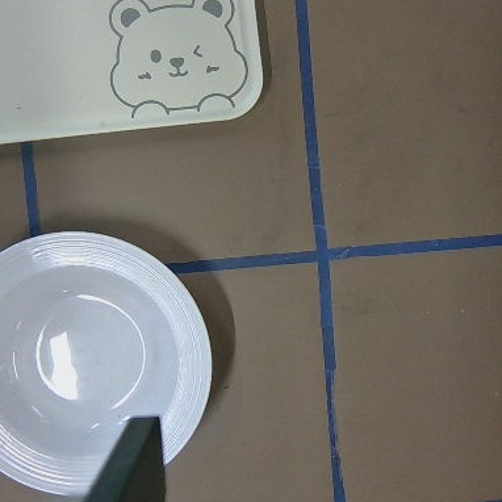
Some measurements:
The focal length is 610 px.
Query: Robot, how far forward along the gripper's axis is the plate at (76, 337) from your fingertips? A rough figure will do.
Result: 0.36 m
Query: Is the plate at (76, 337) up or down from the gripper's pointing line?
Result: down
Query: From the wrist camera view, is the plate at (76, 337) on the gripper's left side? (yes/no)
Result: yes
